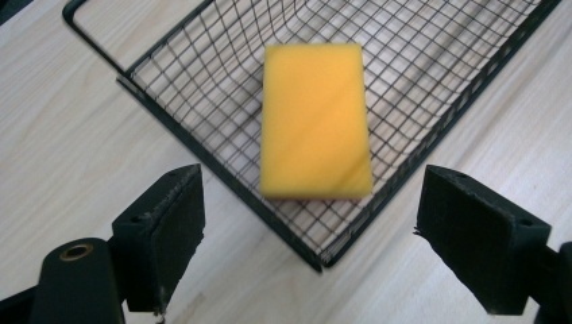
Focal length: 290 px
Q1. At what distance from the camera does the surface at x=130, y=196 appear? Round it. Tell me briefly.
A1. It's roughly 22 cm from the lens.

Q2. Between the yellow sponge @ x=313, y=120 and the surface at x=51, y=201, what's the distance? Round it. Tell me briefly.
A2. My estimate is 21 cm.

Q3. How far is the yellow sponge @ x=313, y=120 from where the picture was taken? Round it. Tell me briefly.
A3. I'd say 19 cm.

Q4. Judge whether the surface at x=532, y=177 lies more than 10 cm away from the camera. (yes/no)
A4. Yes.

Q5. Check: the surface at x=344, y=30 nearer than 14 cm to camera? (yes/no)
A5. No.

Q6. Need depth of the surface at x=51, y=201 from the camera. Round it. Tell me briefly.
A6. Depth: 22 cm.

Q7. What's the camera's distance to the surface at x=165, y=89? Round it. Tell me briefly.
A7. 23 cm from the camera.

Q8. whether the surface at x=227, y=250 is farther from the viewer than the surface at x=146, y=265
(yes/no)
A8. Yes.

